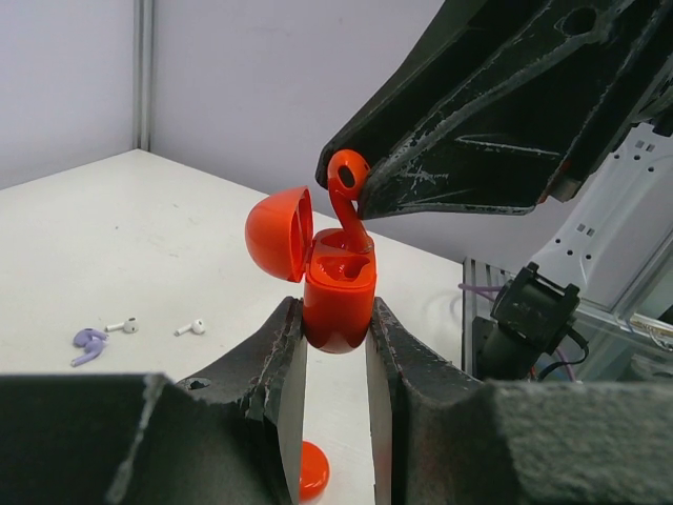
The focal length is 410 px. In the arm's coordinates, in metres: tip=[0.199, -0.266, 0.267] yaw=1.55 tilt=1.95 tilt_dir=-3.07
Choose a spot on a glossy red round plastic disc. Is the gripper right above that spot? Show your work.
Glossy red round plastic disc: pixel (313, 478)
Where the gripper would land: (337, 306)
Offset right in the picture ≈ 0.031 m (measured in the arm's xy plane; from this camera angle, the point appears left of the landing spot)
Offset up in the picture ≈ 0.085 m (measured in the arm's xy plane; from this camera angle, the point appears below the landing spot)
Picture right, in the arm's axes = (cos(yaw), sin(yaw)) = (cos(1.55), sin(1.55)) = (0.021, 1.000)
Picture up, in the arm's axes = (-sin(yaw), cos(yaw)) = (-1.000, 0.021)
Move = offset right * picture right + offset up * picture up = 0.031 * (0.021, 1.000) + 0.085 * (-1.000, 0.021) = (-0.084, 0.033) m
Goal = tip + move = (0.199, -0.266) + (-0.084, 0.033) = (0.115, -0.233) m
Length of the move = sqrt((-0.084)^2 + 0.033^2) = 0.090 m
Lined up (within 0.02 m)? 0.090 >= 0.02, so no
